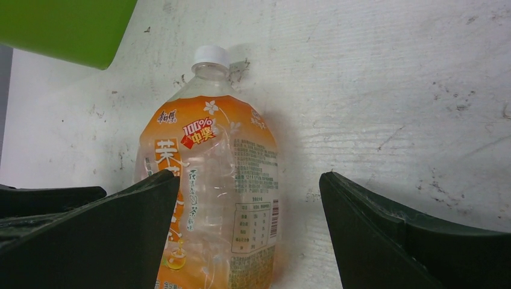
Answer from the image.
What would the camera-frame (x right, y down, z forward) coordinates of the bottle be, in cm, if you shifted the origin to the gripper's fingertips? [-2.6, -2.2, 1.6]
